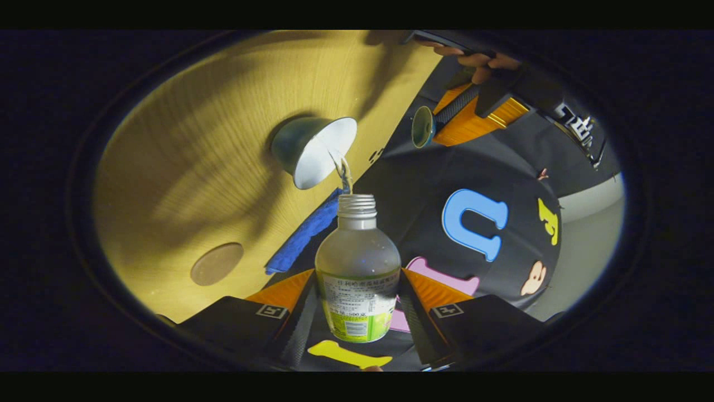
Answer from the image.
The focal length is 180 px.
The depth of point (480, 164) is 50 centimeters.
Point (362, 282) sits 9 centimeters from the camera.
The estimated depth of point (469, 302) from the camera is 7 centimeters.
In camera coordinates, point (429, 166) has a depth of 59 centimeters.
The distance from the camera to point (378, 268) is 10 centimeters.
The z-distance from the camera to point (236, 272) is 21 centimeters.
